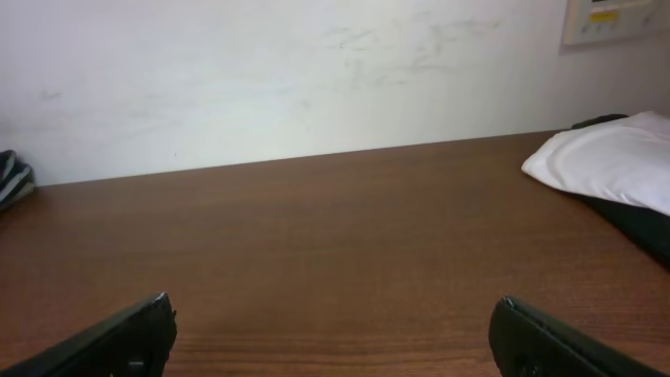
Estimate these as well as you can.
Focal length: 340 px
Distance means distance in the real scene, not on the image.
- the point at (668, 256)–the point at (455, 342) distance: 21.8 cm
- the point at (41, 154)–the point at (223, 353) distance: 64.8 cm
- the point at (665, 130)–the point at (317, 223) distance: 46.8 cm
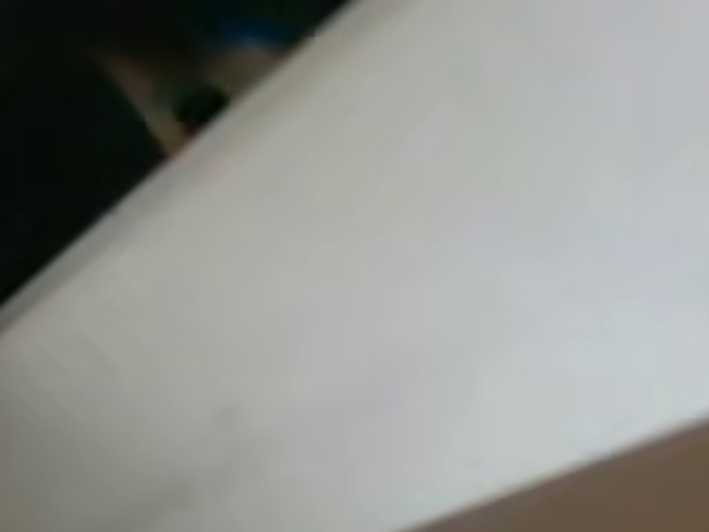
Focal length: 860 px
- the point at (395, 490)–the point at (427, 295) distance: 19.4 cm
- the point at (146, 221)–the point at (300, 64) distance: 20.6 cm
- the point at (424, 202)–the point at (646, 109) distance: 16.5 cm
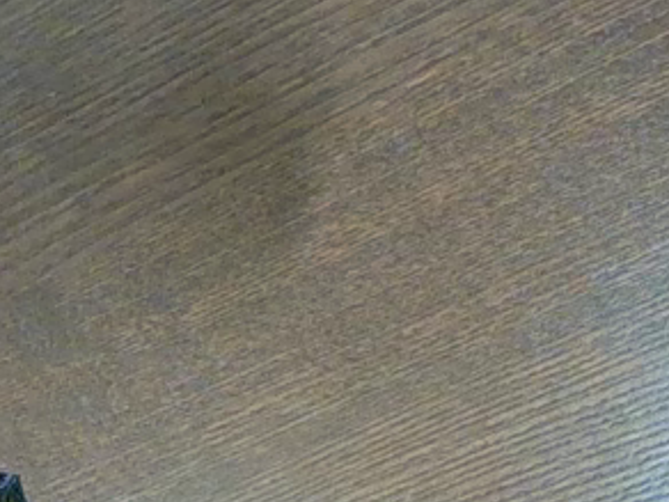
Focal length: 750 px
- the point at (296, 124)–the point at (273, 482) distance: 10.7 cm
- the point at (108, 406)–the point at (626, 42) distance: 18.7 cm
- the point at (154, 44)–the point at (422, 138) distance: 8.7 cm
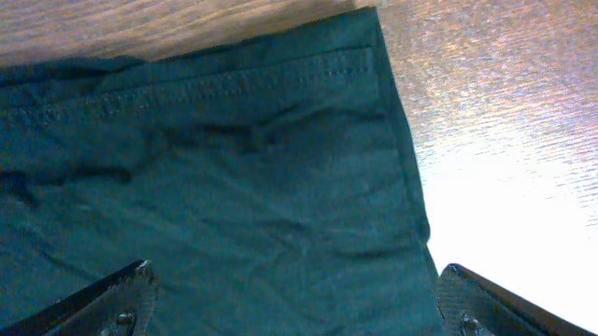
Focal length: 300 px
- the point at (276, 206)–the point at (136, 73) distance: 10.6 cm
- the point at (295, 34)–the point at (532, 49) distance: 11.6 cm
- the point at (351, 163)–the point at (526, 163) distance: 9.0 cm
